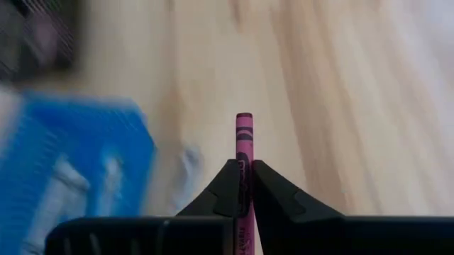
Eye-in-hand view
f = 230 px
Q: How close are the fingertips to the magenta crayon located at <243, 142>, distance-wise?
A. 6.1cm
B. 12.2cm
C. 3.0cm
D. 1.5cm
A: D
